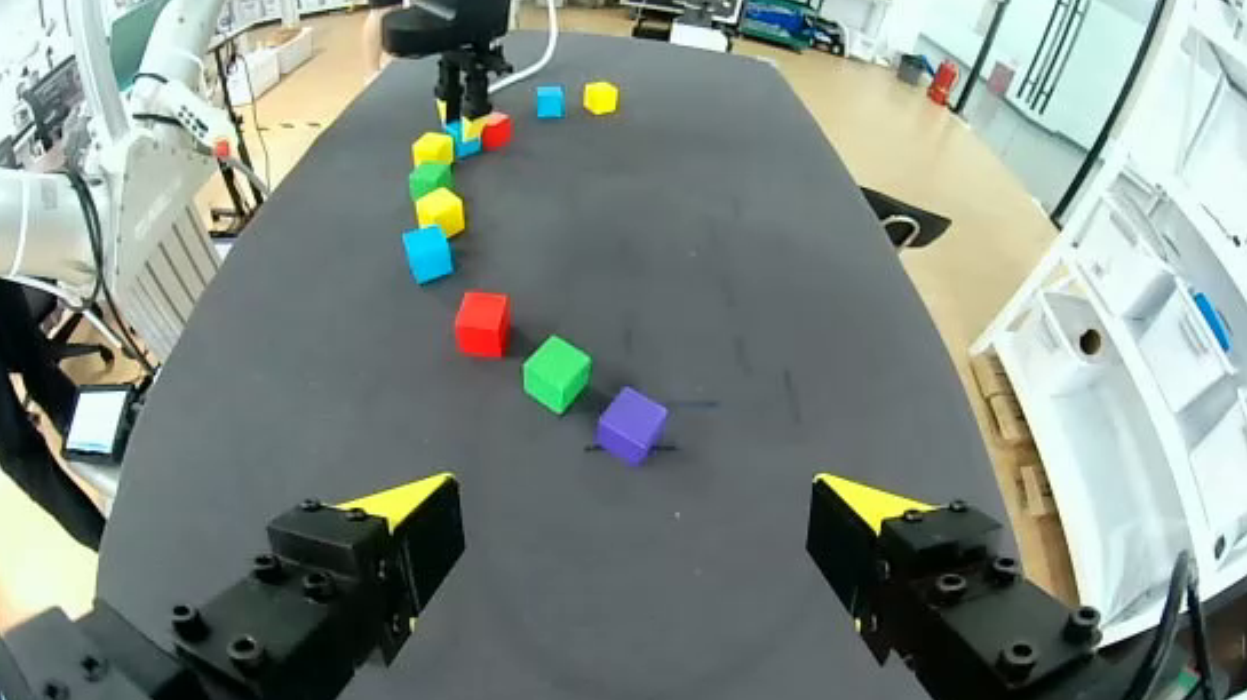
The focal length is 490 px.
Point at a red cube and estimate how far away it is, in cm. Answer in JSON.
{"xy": [483, 323], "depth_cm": 29.3}
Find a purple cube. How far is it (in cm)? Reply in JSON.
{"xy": [630, 426], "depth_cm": 26.3}
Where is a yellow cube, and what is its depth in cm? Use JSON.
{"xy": [438, 209], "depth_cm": 36.2}
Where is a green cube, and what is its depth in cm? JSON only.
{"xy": [559, 369], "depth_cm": 28.0}
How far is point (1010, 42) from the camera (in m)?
2.734
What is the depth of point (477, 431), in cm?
27.5
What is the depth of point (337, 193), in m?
0.403
